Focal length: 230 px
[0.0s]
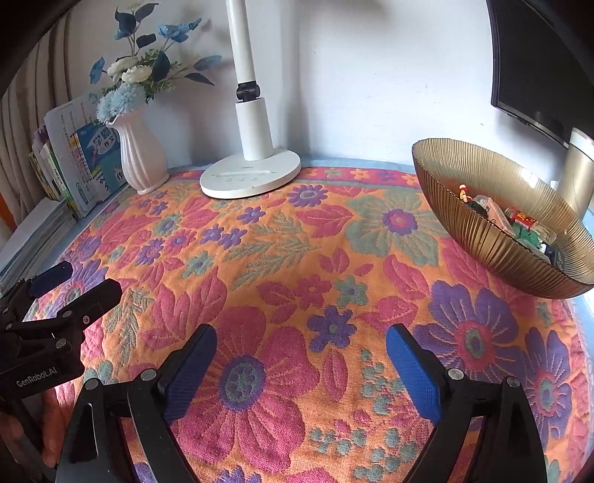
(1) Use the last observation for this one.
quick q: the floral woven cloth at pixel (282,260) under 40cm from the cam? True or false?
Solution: True
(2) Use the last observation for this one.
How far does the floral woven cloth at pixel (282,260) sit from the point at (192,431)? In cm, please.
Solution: 15.0cm
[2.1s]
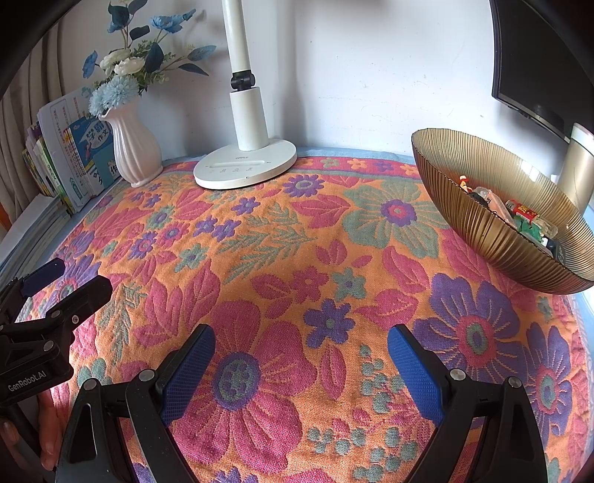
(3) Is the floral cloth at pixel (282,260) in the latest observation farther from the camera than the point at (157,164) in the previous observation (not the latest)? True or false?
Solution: False
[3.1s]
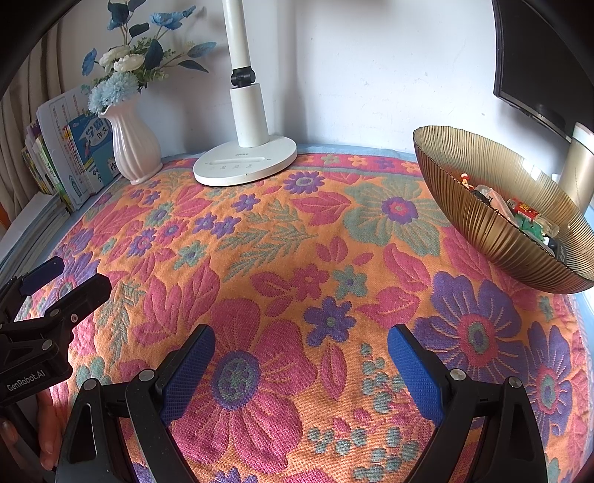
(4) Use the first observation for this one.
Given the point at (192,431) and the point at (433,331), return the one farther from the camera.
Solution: The point at (433,331)
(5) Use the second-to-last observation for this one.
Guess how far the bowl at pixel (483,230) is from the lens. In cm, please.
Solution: 11.7cm
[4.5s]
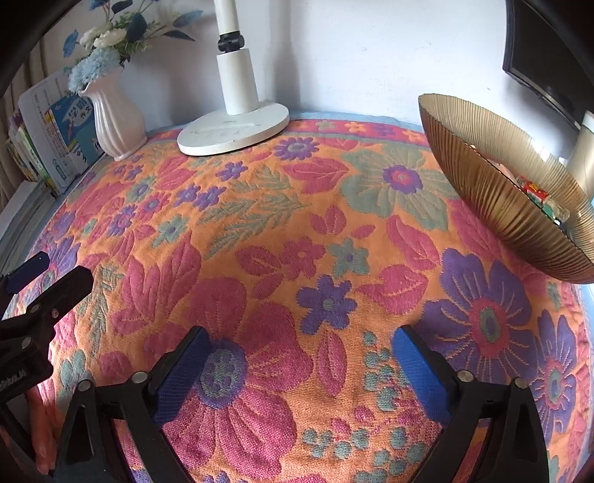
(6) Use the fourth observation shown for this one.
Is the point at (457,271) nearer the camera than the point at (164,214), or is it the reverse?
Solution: The point at (457,271)
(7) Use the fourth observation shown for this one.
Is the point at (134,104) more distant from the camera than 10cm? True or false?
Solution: True
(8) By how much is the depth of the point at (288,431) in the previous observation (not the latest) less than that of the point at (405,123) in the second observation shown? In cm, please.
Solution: 20.9cm
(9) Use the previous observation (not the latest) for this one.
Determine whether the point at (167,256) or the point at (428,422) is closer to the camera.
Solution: The point at (428,422)
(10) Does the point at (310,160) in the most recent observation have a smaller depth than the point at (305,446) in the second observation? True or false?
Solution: False
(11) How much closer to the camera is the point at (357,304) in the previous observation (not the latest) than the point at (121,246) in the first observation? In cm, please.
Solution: 8.8cm
